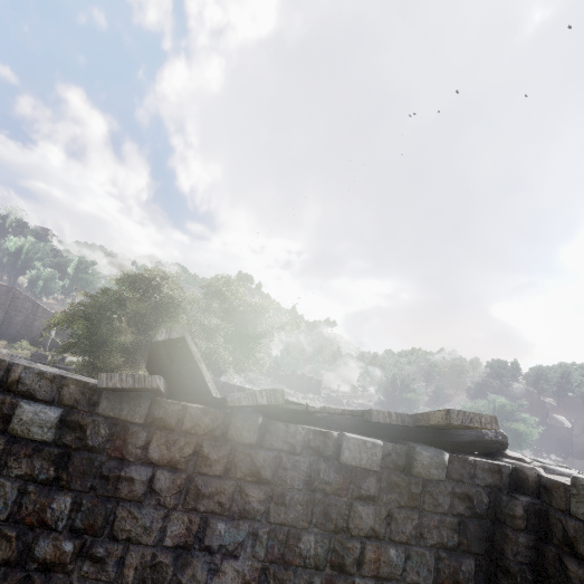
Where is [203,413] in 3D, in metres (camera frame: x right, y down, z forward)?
(-1.09, 1.51, 4.25)

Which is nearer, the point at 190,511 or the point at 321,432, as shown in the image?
the point at 190,511

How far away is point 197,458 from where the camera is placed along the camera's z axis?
4117 mm

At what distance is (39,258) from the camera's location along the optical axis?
75.0 metres

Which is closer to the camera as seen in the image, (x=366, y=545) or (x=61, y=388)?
(x=61, y=388)

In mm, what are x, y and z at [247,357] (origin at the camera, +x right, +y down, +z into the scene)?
(-3996, 5956, 30885)

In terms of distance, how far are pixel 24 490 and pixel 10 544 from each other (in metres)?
0.53

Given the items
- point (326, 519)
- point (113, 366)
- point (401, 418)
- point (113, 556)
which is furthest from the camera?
point (113, 366)

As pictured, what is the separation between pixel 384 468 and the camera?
4604 millimetres

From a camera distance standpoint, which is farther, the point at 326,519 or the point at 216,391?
the point at 216,391

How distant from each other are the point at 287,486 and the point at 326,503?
1.77 feet

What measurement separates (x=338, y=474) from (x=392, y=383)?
72.7 metres

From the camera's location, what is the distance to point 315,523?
4231 millimetres

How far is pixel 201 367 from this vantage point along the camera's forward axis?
457 cm

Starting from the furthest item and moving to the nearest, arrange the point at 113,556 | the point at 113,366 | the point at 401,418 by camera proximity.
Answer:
the point at 113,366
the point at 401,418
the point at 113,556

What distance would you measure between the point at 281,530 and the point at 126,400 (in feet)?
7.93

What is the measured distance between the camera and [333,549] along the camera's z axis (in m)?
4.20

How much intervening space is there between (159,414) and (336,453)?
2.28 m

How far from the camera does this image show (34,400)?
384 cm

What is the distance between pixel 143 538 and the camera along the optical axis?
150 inches

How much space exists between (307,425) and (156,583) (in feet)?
8.09

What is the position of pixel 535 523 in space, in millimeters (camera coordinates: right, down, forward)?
(3071, 2957, 4536)

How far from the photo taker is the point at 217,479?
13.5ft
